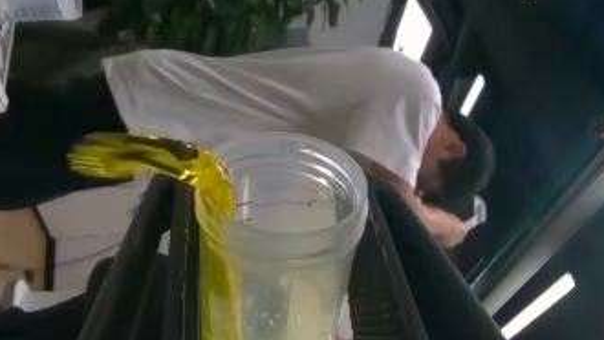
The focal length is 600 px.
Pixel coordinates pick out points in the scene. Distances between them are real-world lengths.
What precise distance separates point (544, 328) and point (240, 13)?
346.6 cm

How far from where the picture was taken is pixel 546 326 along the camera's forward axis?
4764 mm

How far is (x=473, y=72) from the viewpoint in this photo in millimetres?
5376

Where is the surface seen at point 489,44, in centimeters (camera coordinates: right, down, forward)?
(150.5, -101.1, 516.1)

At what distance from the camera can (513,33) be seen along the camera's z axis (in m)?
4.905

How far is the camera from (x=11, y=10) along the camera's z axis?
28.1 centimetres

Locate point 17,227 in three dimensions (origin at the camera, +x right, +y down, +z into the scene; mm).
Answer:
(-1410, 283, 2779)

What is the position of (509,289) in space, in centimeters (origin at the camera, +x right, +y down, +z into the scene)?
(147.5, 87.0, 443.8)

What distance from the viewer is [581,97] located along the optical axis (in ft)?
13.964

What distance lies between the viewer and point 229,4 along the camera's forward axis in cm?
288.8

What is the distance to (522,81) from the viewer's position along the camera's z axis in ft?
15.722

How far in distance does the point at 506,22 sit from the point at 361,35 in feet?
5.485

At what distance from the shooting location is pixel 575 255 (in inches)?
176.16

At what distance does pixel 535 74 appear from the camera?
4673 mm
